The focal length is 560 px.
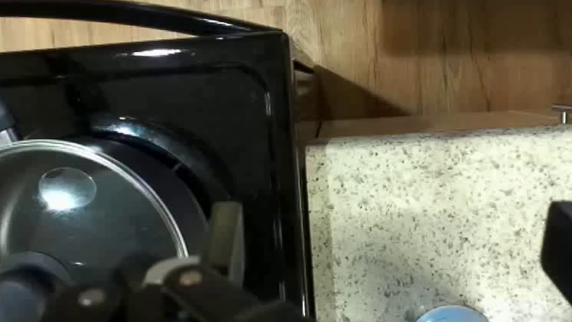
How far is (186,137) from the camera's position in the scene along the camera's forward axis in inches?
18.39

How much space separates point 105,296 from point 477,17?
136.9 centimetres

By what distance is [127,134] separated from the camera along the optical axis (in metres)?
0.465

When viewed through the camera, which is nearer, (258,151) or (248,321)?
(248,321)

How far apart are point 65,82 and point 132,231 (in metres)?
0.138

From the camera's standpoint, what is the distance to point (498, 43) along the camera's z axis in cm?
133.7

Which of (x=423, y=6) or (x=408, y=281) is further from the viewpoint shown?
(x=423, y=6)

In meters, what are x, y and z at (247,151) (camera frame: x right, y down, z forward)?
(-0.032, -0.008, 0.461)

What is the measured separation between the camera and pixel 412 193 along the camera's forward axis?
50.7cm

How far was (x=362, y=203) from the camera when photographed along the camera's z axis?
511mm

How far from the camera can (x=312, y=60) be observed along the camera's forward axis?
4.515 feet

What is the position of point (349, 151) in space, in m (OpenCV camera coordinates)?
(0.057, -0.008, 0.506)

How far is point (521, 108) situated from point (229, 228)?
4.432 feet

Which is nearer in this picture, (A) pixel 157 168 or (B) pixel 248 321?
(B) pixel 248 321

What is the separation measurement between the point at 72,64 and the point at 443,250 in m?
0.363

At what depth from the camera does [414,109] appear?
1369 millimetres

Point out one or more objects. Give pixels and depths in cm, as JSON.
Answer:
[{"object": "stove", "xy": [228, 87], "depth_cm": 45.6}, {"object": "lidded pan", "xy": [51, 224], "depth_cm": 44.6}]

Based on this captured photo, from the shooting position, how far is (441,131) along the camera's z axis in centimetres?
52.2
